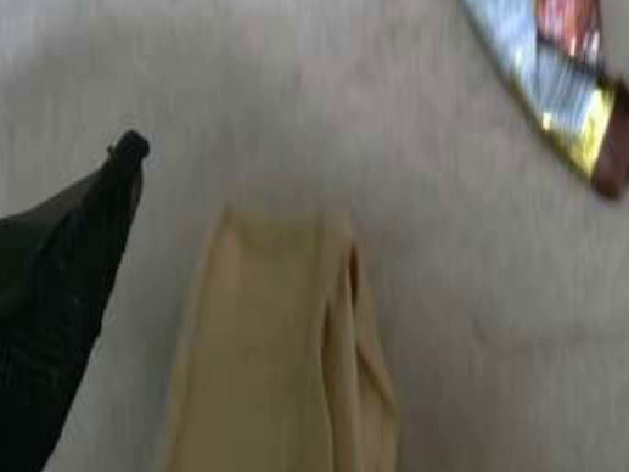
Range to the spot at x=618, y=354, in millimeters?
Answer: ~174 millimeters.
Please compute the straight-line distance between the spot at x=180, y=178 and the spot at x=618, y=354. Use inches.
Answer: ~6.7 inches.
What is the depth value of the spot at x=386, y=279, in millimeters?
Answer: ~206 millimeters.
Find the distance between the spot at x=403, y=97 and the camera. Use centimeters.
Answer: ~23.2 centimeters.
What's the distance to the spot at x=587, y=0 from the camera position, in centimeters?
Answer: ~22.0 centimeters.
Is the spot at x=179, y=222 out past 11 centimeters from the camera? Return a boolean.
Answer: True
